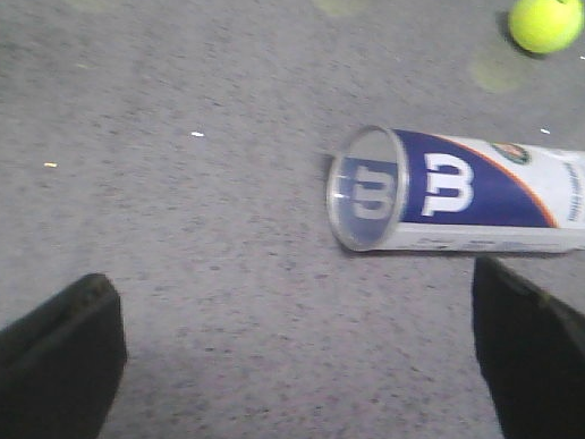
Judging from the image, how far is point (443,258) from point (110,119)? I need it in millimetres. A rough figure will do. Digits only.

230

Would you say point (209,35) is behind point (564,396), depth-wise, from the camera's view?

yes

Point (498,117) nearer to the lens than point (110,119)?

no

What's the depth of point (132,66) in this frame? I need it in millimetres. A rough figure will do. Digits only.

349

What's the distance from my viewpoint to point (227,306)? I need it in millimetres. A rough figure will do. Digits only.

295

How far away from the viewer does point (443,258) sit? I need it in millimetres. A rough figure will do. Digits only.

376

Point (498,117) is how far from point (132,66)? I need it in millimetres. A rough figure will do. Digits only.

313

